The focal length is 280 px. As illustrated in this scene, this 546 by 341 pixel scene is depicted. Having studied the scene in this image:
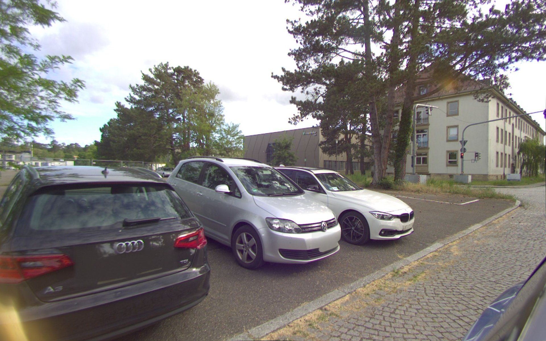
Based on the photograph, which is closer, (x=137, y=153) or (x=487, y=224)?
(x=487, y=224)

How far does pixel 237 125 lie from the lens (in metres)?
43.1

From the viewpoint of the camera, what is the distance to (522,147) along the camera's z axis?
4855cm

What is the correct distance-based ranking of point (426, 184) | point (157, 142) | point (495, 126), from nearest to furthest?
point (426, 184), point (495, 126), point (157, 142)

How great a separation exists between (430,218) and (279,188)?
5.76 meters

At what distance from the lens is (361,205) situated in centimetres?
563

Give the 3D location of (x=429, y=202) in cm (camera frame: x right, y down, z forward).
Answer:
(688, 145, 1211)

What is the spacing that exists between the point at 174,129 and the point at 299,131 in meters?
30.7

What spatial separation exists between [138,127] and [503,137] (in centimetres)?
5644

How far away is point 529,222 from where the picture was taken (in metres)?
8.40

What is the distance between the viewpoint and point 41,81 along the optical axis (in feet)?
25.2

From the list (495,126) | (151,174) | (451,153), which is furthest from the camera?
(451,153)

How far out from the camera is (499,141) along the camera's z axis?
133 feet

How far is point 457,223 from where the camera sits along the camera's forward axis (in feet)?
26.1

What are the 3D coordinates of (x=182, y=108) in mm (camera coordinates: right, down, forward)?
(-12872, -8379, 41609)

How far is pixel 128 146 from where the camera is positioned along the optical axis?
4222 cm

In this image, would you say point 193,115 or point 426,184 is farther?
point 193,115

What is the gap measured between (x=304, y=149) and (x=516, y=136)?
122ft

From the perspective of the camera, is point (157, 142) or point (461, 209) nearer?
point (461, 209)

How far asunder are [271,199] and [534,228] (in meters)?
7.88

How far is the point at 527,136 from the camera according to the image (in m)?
56.2

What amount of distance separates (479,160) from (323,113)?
3348 centimetres

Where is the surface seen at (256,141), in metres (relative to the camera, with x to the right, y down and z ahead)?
(-3.56, -6.68, 74.89)
